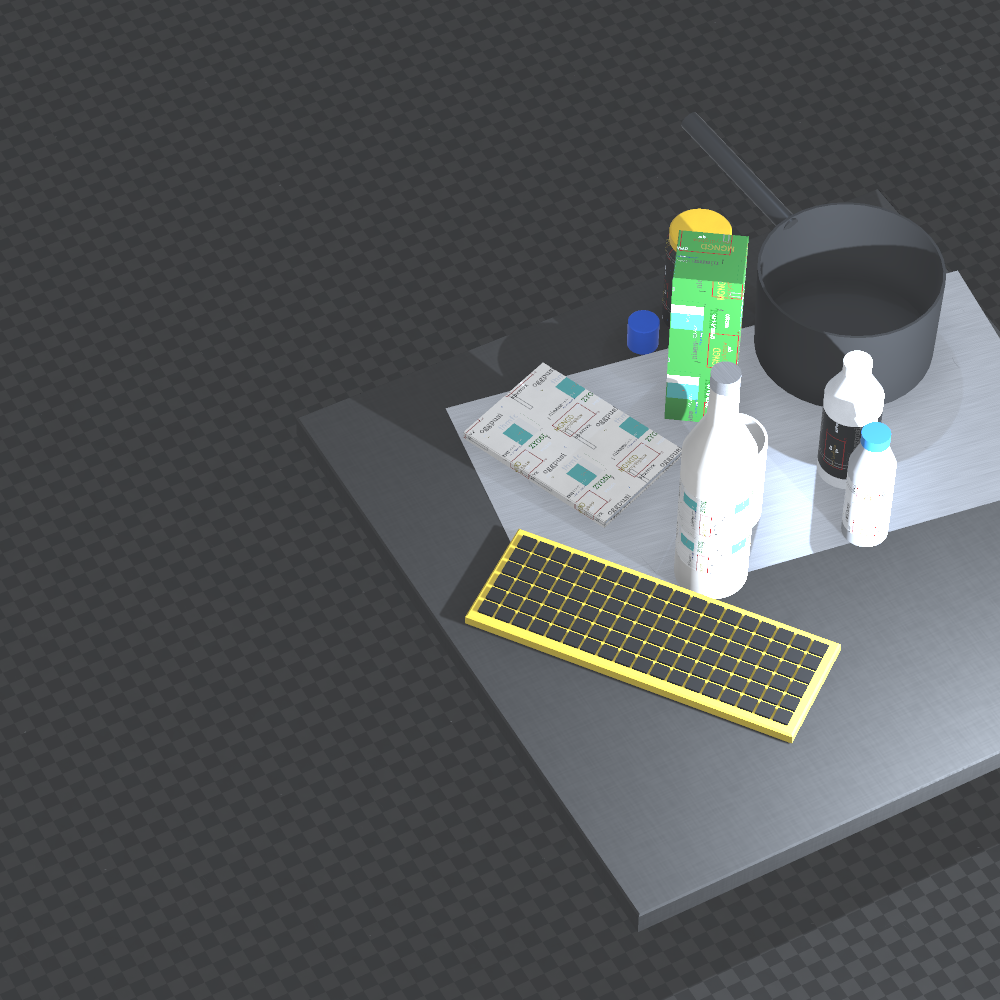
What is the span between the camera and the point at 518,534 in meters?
4.06

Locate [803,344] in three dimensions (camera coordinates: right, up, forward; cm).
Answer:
(31.9, 16.3, 413.8)

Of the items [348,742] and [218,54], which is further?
[218,54]

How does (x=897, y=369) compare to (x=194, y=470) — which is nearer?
(x=897, y=369)

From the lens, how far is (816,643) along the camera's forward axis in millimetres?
3966

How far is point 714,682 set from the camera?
393.5 cm

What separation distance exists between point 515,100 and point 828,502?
175.9 cm

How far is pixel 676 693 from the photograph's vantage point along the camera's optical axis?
3928 mm

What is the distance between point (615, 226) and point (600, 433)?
145.1 centimetres

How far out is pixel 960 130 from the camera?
5.71 metres

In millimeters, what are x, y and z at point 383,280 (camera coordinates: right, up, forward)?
(-163, 307, 5500)

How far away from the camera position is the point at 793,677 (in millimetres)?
3941

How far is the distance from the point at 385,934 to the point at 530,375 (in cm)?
89.1

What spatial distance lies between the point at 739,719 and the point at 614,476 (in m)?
0.34

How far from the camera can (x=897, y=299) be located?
14.096 feet

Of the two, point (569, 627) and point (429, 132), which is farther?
point (429, 132)

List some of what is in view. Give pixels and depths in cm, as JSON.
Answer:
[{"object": "book", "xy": [573, 444], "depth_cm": 414.7}]

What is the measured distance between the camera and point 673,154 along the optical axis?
5.67 meters
